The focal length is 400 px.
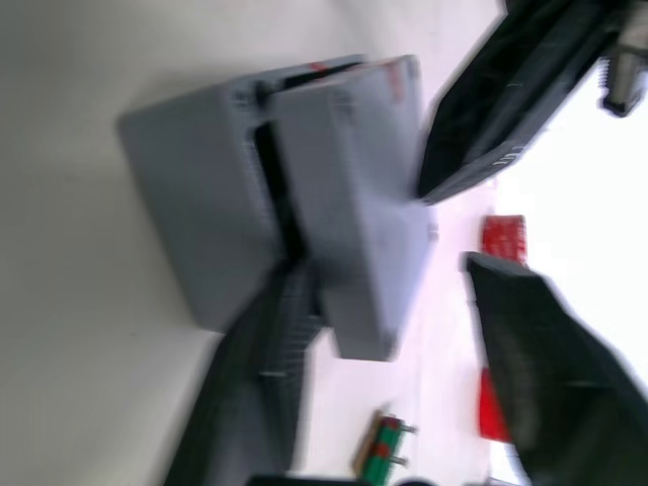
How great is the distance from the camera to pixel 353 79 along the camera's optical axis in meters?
0.09

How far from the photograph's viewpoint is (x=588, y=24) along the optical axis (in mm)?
106

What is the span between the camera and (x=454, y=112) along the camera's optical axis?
0.385 feet

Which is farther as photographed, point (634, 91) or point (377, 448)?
point (377, 448)

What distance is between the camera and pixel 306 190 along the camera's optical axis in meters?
0.09

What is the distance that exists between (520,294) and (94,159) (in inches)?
3.96

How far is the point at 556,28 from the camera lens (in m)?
0.10

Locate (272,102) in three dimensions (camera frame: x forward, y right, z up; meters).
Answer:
(0.086, -0.011, 0.030)

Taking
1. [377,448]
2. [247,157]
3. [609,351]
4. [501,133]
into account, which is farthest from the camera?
[377,448]

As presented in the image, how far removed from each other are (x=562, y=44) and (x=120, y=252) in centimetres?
13.0

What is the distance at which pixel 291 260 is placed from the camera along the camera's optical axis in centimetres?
9.1

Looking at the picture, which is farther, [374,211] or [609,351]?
[374,211]

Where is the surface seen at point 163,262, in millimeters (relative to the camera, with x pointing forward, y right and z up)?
(112, -45, -6)

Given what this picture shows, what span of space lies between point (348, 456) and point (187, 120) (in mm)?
208

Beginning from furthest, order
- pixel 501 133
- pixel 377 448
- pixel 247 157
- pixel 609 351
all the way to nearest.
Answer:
pixel 377 448 > pixel 501 133 > pixel 247 157 > pixel 609 351

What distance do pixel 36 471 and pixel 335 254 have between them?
8.4cm

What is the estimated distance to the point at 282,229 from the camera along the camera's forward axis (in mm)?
95

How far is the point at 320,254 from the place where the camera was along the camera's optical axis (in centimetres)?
9.8

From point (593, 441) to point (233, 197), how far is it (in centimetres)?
8.3

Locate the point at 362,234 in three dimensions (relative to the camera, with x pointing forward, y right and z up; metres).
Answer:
(0.094, 0.009, 0.001)

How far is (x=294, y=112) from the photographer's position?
86 millimetres

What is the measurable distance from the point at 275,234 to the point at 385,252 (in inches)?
1.26

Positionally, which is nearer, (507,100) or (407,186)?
(507,100)
